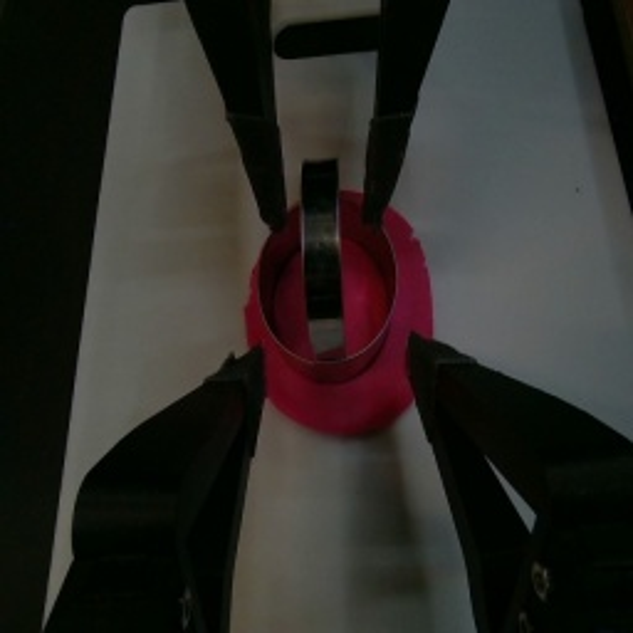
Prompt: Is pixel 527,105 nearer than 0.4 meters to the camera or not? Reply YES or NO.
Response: YES

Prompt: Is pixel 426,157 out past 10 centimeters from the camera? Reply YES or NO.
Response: YES

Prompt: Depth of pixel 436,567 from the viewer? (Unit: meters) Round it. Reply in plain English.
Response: The estimated depth of pixel 436,567 from the camera is 0.15 meters.

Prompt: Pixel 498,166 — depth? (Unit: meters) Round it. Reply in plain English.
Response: The camera sees pixel 498,166 at a depth of 0.19 meters.

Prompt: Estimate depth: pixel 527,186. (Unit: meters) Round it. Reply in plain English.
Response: From the viewpoint of this photo, pixel 527,186 is 0.19 meters away.

